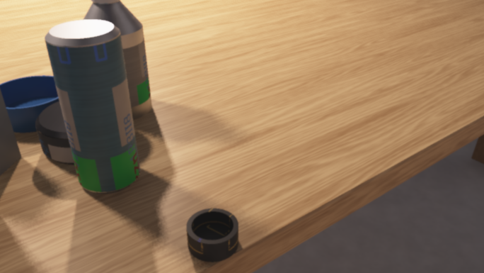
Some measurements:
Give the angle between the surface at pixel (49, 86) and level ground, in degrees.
82
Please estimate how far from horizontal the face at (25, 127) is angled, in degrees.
71
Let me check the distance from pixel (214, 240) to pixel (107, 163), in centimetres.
10.9
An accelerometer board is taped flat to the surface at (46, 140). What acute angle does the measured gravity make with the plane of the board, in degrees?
0
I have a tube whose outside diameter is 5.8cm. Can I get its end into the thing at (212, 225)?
No.
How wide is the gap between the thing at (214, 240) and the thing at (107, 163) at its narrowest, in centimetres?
8.0
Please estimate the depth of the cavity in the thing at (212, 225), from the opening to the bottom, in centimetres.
1.3
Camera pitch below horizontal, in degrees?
31
